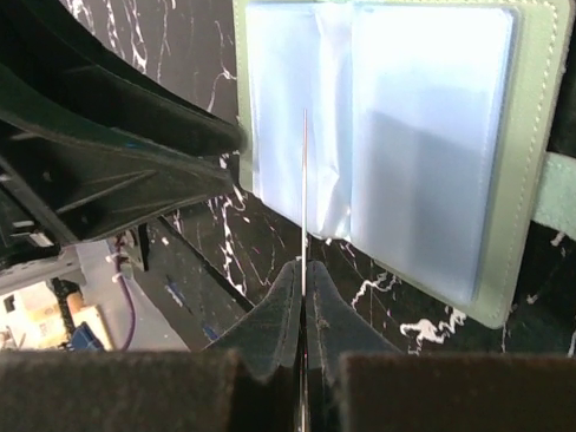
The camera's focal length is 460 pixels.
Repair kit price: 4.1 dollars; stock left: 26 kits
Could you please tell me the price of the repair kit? The repair kit costs 4.1 dollars.
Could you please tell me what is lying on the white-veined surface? An open, pale green stitched holder
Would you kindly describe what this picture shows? A dark gripper is close to an open, pale green stitched holder with clear plastic sleeves, on a black surface with white veins.
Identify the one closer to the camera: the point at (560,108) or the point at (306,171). the point at (560,108)
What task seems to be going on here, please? The gripper seems to be handling or reaching for the open green holder.
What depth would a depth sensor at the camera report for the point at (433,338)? 18.8 cm
